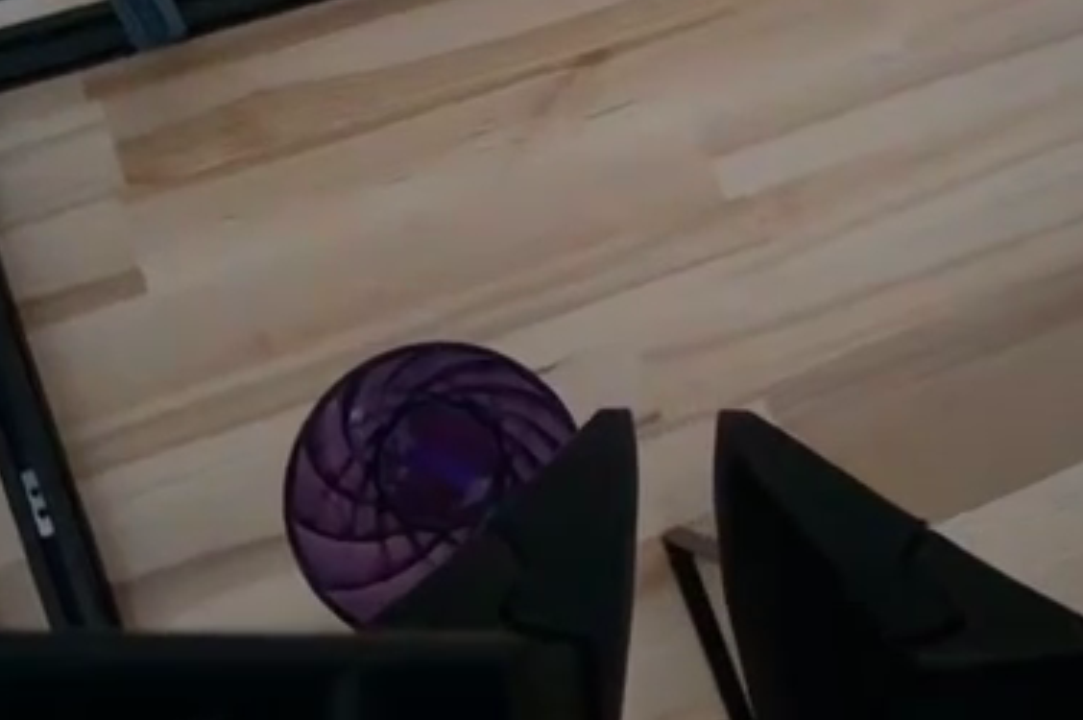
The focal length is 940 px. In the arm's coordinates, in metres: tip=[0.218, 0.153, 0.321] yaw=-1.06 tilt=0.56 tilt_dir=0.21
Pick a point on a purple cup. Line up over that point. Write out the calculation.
Purple cup: at (424, 482)
Where the gripper would land: (491, 473)
Offset right in the picture ≈ -0.029 m
Offset up in the picture ≈ -0.003 m
Picture right, in the arm's axes = (cos(yaw), sin(yaw)) = (cos(-1.06), sin(-1.06)) = (0.489, -0.872)
Picture up, in the arm's axes = (-sin(yaw), cos(yaw)) = (0.872, 0.489)
Move = offset right × picture right + offset up × picture up = -0.029 × (0.489, -0.872) + (-0.003) × (0.872, 0.489) = (-0.017, 0.024) m
Target = tip + move = (0.218, 0.153) + (-0.017, 0.024) = (0.201, 0.177) m
Length of the move = √((-0.017)² + 0.024²) = 0.029 m
Lined up before moving (within 0.02 m)? 0.029 ≥ 0.02, so no
